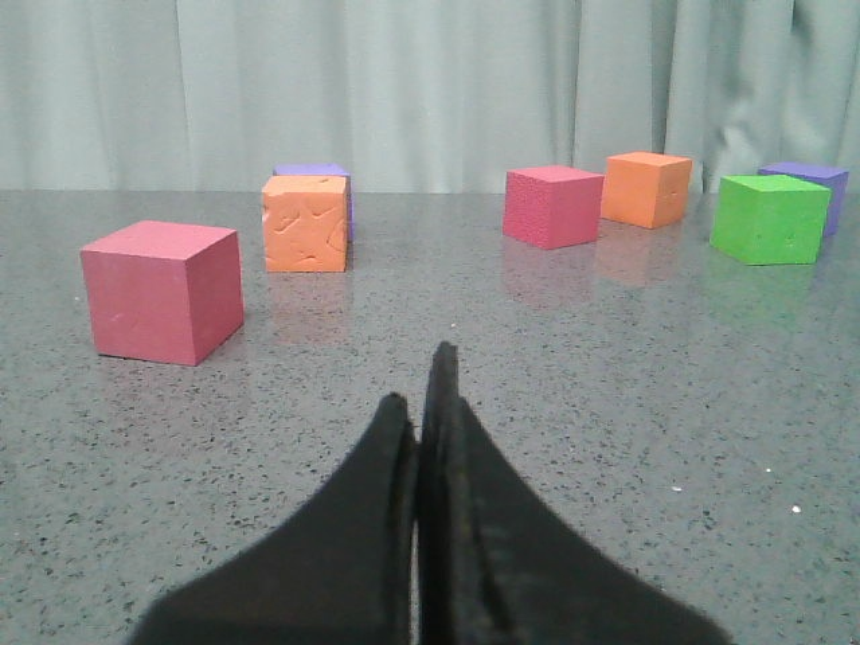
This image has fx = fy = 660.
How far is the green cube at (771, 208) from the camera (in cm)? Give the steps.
True span ≈ 7.8 cm
Edges: (760, 264), (778, 175)
Span in the image = √((778 - 760)² + (264 - 175)²) = 91 px
Distance from the camera = focal length · true span / span in the image = 660 · 7.8 / 91 = 56.6 cm
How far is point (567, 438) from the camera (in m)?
0.298
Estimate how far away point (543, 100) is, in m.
0.754
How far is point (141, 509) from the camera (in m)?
0.249
